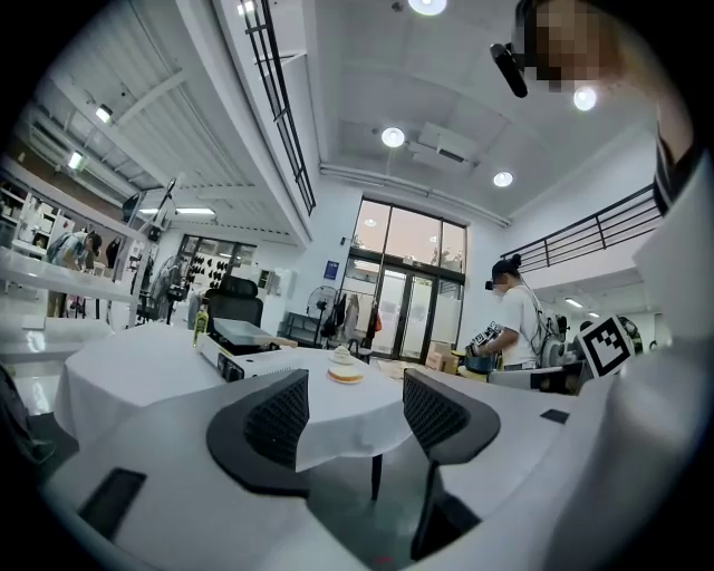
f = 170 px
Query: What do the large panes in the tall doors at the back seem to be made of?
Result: Glass
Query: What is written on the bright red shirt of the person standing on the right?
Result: The shirt on the person standing on the right is white, not red.
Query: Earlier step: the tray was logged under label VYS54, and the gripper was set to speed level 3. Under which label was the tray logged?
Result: VYS54
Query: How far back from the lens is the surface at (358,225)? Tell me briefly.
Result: Maybe 4.64 m.
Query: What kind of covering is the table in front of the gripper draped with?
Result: A white tablecloth
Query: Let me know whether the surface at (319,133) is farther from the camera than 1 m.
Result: Yes.
